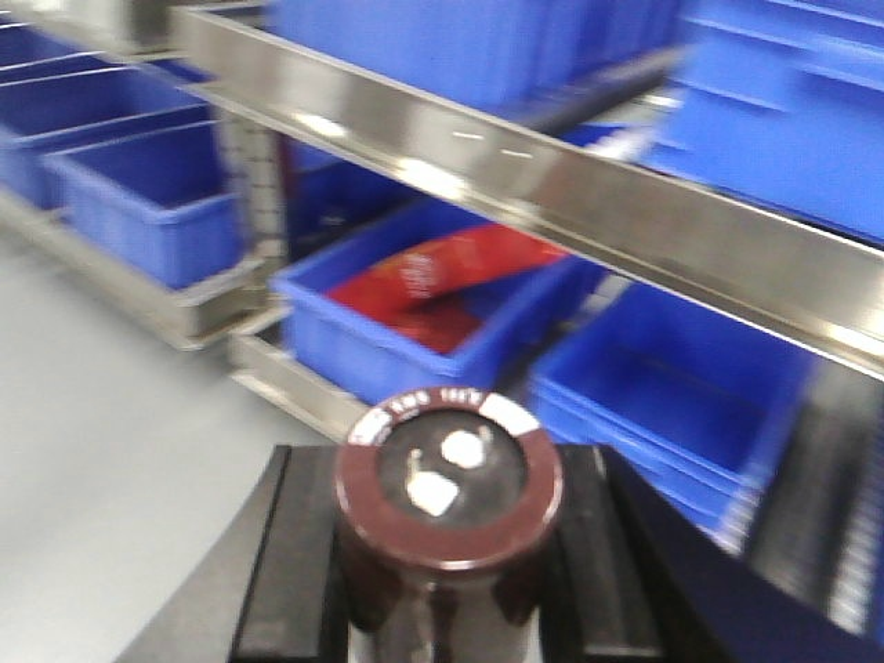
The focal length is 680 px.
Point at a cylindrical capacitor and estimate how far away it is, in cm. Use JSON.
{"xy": [449, 473], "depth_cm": 10.3}
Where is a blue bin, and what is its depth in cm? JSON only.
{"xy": [145, 214], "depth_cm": 117.5}
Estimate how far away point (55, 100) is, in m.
1.62
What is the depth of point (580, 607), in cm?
8.8
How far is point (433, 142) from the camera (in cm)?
72.4
